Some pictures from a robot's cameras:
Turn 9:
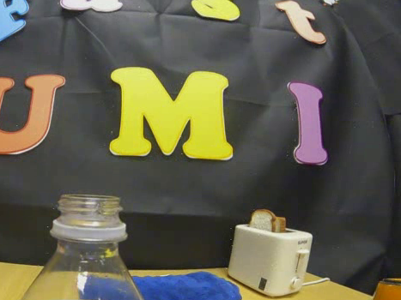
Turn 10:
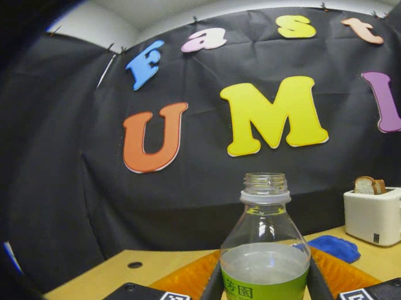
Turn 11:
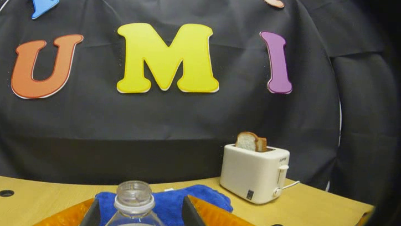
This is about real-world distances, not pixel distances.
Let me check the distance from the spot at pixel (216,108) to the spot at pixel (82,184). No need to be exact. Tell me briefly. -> Around 49 centimetres, point to point.
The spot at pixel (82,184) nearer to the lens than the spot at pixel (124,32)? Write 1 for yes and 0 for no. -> 1
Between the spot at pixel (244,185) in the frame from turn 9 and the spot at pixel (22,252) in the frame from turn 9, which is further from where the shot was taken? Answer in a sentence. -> The spot at pixel (244,185) in the frame from turn 9, it's more distant.
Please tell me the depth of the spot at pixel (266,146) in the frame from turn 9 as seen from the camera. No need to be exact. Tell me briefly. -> Around 77 centimetres.
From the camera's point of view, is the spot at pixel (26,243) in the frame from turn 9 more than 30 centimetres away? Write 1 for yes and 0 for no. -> 1
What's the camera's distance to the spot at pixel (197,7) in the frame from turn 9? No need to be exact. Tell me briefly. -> About 82 centimetres.
